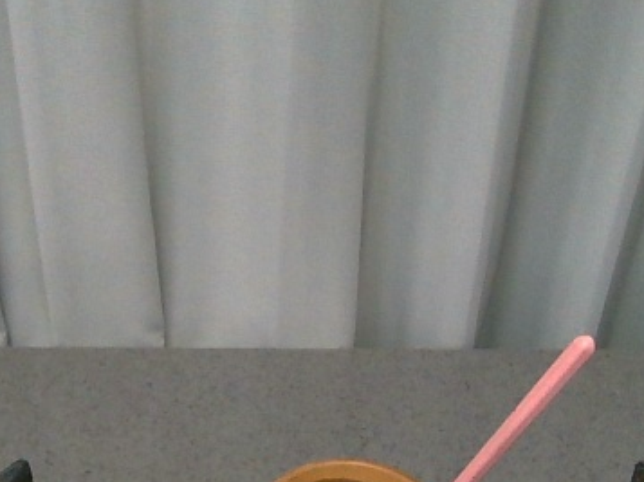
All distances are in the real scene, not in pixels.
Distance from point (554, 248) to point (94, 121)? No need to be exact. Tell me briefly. Somewhere around 408 millimetres.
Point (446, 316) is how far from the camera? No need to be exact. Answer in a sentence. That's 658 millimetres.
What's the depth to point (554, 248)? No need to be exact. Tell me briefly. About 663 millimetres.
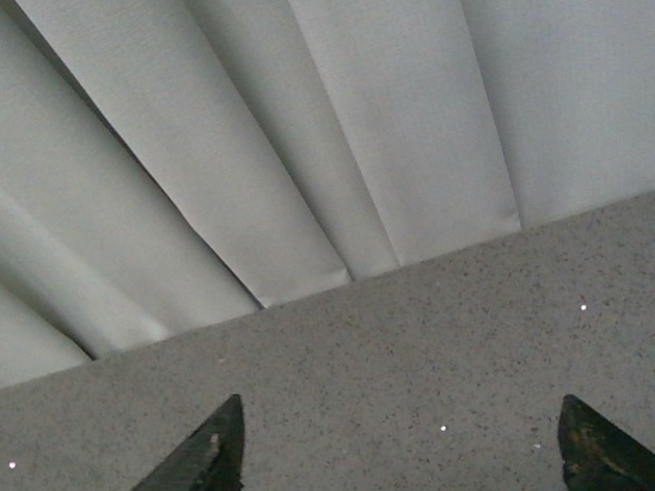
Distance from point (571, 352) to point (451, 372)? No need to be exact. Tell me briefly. Somewhere around 76 millimetres.
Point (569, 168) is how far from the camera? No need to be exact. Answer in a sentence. That's 406 millimetres.
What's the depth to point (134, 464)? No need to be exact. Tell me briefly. About 423 millimetres.
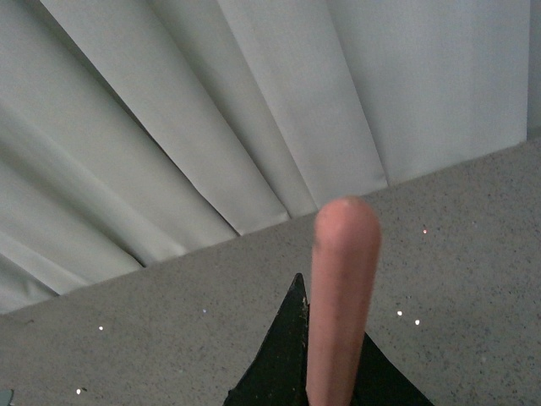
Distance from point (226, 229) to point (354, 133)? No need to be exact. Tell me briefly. Somewhere around 228 millimetres.
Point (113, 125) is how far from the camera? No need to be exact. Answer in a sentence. That's 367 millimetres.
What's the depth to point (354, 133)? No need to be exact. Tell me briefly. About 379 millimetres.
